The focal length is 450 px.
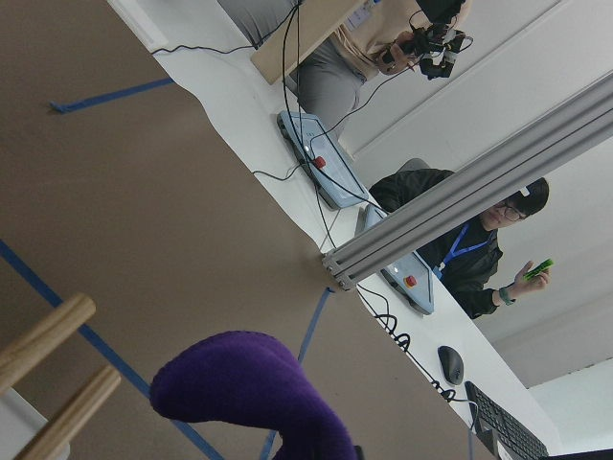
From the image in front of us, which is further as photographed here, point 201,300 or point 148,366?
point 201,300

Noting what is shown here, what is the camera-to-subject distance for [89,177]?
46.6cm

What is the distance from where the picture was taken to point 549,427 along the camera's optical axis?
156.7 centimetres

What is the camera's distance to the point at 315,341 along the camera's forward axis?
2.012ft

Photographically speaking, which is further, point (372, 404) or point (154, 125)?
point (372, 404)

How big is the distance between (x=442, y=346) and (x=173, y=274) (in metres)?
0.900

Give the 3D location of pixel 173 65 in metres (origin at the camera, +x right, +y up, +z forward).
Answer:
(-0.273, 0.343, 0.915)

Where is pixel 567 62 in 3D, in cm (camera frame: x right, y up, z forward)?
(133.9, 87.3, 228.0)

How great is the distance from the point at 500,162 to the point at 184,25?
31.81 inches

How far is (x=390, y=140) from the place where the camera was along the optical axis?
2.648m

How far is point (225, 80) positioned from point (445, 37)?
1.956 feet

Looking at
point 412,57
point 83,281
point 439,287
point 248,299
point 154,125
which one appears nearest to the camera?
point 83,281

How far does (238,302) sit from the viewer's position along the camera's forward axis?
0.540 m

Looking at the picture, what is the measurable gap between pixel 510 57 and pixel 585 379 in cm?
167.8

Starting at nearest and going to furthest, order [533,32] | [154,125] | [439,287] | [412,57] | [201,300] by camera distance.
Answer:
[201,300] → [154,125] → [412,57] → [439,287] → [533,32]

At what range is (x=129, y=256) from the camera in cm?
45.3

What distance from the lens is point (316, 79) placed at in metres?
1.520

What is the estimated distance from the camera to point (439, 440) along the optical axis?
72.7 cm

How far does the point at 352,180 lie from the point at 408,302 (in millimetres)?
370

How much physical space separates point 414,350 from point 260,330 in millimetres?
626

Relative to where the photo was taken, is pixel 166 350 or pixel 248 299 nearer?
pixel 166 350

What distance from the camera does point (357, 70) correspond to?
162.4cm

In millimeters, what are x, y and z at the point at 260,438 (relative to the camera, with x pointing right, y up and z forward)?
(-48, -211, 456)
